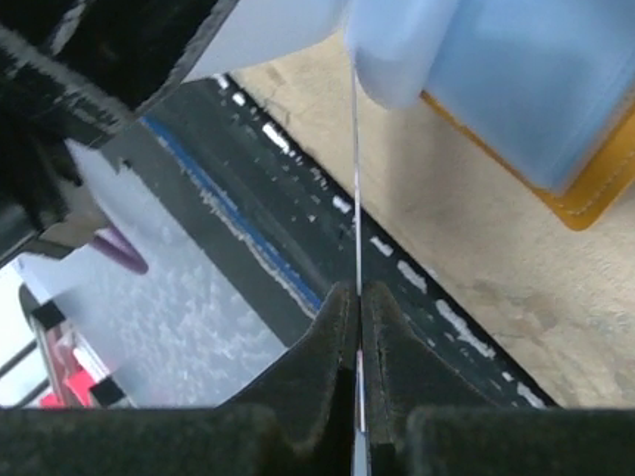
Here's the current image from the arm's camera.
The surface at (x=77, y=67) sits 99 mm from the camera.
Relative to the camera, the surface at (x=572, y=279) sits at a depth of 168 mm.
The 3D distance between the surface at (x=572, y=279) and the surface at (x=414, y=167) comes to 57 mm.
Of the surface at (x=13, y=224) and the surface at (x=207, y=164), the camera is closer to the surface at (x=13, y=224).
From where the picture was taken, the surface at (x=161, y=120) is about 296 mm away.
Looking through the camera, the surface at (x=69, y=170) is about 108 mm away.
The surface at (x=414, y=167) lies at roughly 192 mm from the camera.
